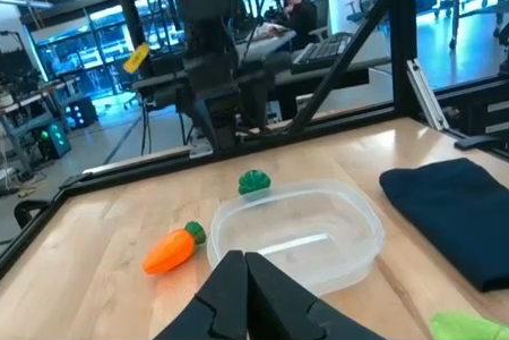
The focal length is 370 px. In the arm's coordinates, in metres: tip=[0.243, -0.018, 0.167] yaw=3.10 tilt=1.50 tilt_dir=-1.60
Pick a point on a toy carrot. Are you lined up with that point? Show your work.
Toy carrot: at (172, 249)
Spot straight below the gripper: below the image
Error right in the image ≈ -0.099 m
Error up in the image ≈ 0.292 m
Image right, in the arm's axes = (cos(yaw), sin(yaw)) = (cos(3.10), sin(3.10)) = (-0.999, 0.042)
Image up, in the arm's axes = (-sin(yaw), cos(yaw)) = (-0.042, -0.999)
Move = error right × image right + error up × image up = -0.099 × (-0.999, 0.042) + 0.292 × (-0.042, -0.999) = (0.087, -0.296) m
Target = tip + move = (0.243, -0.018) + (0.087, -0.296) = (0.330, -0.314) m
Distance to move = √(0.087² + (-0.296)²) = 0.309 m
Lined up (within 0.02 m)? 0.309 ≥ 0.02, so no
